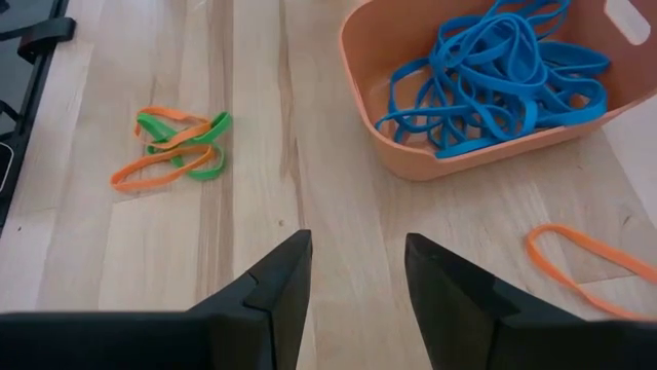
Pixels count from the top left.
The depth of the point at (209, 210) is 22.4 centimetres.
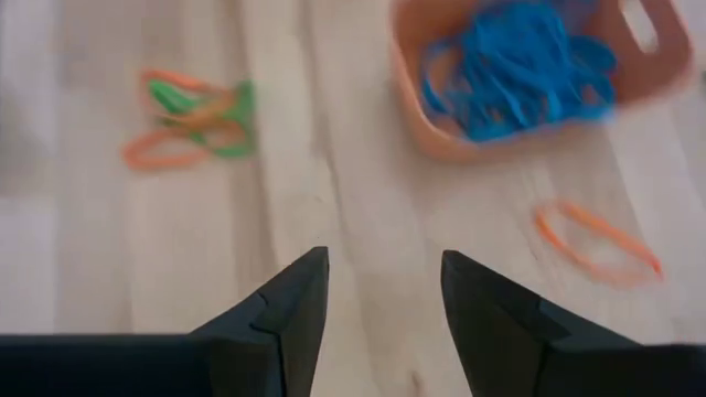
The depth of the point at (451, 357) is 21.5 centimetres.
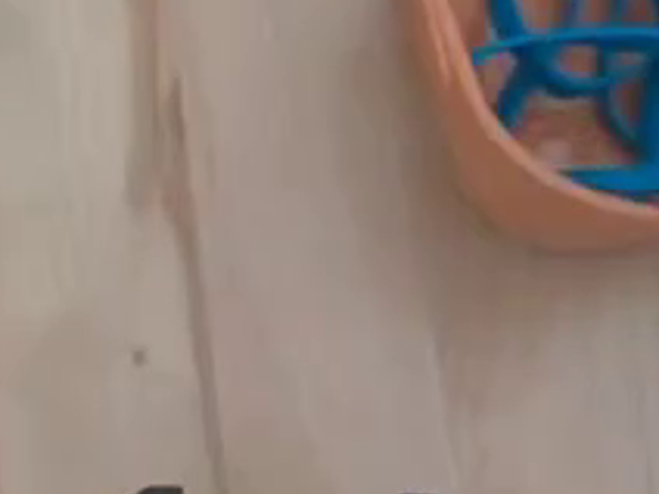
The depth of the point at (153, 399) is 20.6 centimetres.
